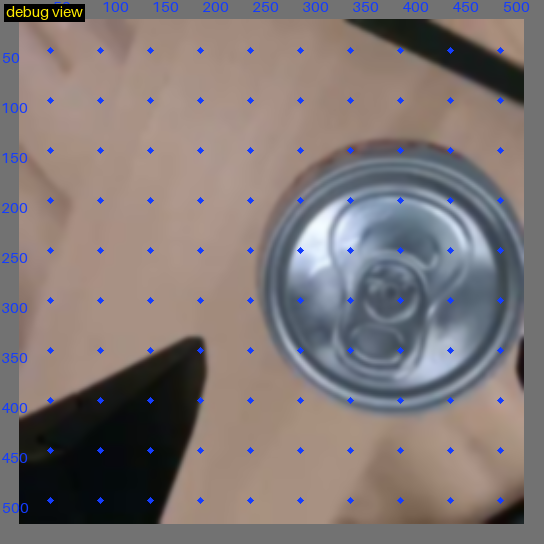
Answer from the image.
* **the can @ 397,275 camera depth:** 12 centimetres
